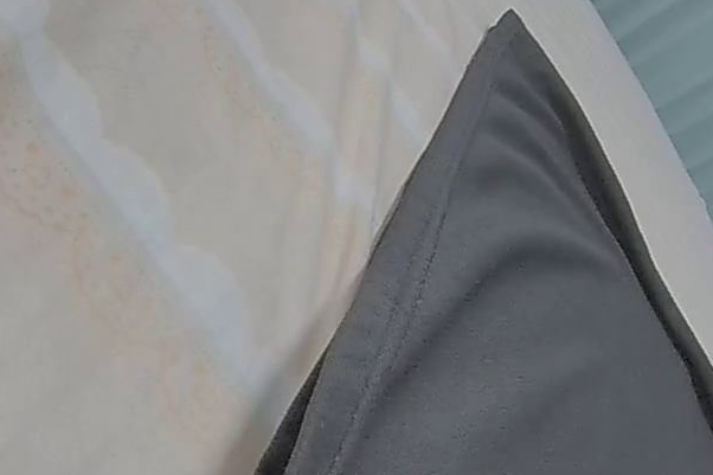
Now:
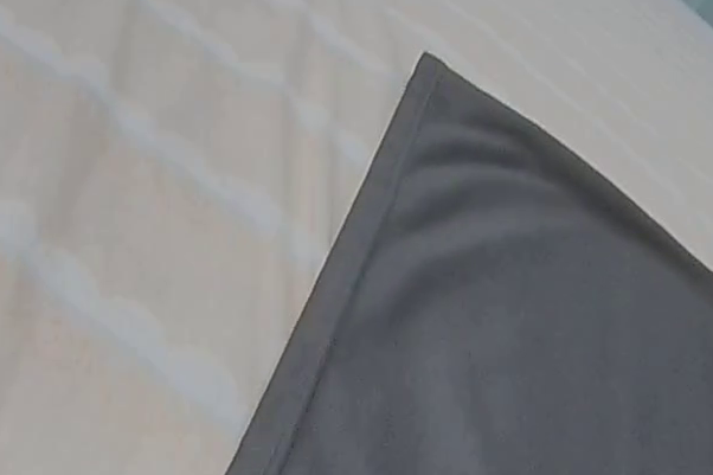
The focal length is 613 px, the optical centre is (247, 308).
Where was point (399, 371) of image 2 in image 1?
[425, 364]
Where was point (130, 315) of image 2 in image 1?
[135, 176]
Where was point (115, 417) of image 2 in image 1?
[81, 305]
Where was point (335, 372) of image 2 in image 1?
[362, 341]
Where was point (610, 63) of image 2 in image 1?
[611, 144]
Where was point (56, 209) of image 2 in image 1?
[74, 9]
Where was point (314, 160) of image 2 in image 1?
[368, 98]
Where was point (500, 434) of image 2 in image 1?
[504, 471]
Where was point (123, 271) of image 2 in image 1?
[139, 119]
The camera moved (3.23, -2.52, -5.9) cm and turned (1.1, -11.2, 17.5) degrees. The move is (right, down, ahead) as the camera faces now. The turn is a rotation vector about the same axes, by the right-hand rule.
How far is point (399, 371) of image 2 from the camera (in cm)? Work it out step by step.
Same point in image 1: (425, 364)
Lens distortion: small
Without the rotation = (425, 364) rotated by (-1.1, 11.2, -17.5) degrees = (575, 301)
Shift in x = 575 − 399 = 176 px
Pixels from centre = 575 − 247 = 328 px
Depth = (focal length × move right − pixels from centre × move ahead) / shift = (613 × 3.23 − 328 × (-5.9)) / 176 = (1979.99 − (-1935.2)) / 176 = 3915.19 / 176 = 22.2 cm
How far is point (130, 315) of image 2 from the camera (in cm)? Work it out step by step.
Same point in image 1: (135, 176)
Lens distortion: small
Without the rotation = (135, 176) rotated by (-1.1, 11.2, -17.5) degrees = (223, 212)
Shift in y = 212 − 315 = -103 px
Pixels from centre = 212 − 308 = -96 px
Depth = (focal length × move down − pixels from centre × move ahead) / shift = (613 × (-2.52) − (-96) × (-5.9)) / (-103) = (-1544.76 − 566.4) / (-103) = -2111.16 / (-103) = 20.5 cm
